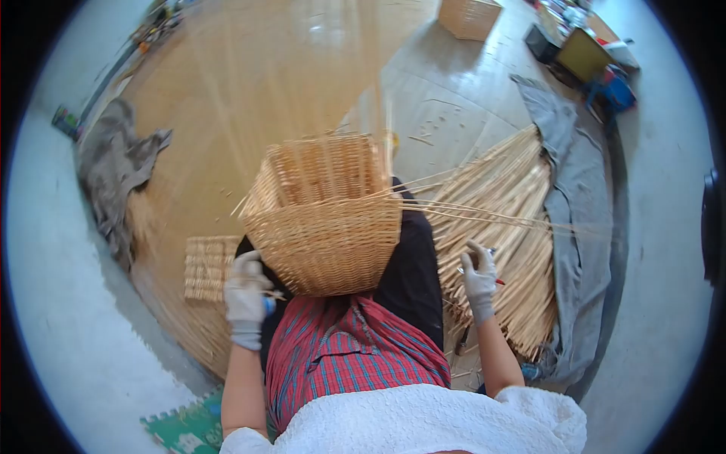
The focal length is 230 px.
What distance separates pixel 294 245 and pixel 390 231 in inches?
8.43

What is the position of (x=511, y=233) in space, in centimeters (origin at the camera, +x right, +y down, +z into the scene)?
(59.4, 2.7, 80.4)

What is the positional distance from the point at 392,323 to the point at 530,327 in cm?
72.0

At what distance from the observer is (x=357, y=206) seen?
44.0 centimetres

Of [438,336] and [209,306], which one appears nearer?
[438,336]

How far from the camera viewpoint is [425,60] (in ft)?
3.269

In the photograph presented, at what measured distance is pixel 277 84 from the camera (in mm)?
1118

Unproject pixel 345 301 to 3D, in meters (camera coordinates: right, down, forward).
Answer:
(-0.057, 0.227, 0.684)

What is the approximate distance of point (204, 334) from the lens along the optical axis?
29.92 inches

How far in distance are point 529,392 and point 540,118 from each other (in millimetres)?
1336

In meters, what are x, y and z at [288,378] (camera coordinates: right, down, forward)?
(-0.161, 0.322, 0.401)

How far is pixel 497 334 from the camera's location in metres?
0.400

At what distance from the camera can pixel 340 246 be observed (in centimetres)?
51.8

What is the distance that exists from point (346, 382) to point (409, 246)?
0.313 m

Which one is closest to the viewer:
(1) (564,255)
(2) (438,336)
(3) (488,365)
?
(3) (488,365)

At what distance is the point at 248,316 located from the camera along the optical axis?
32.5cm

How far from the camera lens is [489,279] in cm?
45.0

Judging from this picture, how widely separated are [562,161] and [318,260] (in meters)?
1.228

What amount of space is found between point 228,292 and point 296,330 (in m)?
0.204

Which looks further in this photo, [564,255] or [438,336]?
[564,255]

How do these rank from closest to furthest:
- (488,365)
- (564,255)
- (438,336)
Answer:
(488,365)
(438,336)
(564,255)

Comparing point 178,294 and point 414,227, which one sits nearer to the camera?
point 414,227

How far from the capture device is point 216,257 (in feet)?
2.719
